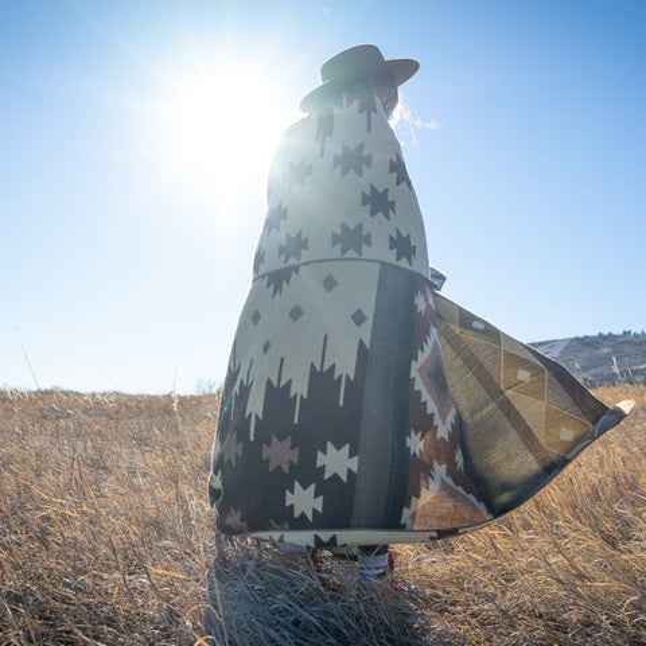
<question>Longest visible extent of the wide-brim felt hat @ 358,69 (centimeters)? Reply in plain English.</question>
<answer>Maybe 38 centimeters.</answer>
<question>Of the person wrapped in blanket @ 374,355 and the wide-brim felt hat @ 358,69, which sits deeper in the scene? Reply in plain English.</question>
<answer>The wide-brim felt hat is farther.</answer>
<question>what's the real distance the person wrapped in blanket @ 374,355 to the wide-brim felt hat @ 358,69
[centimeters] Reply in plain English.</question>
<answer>The distance is about 94 centimeters.</answer>
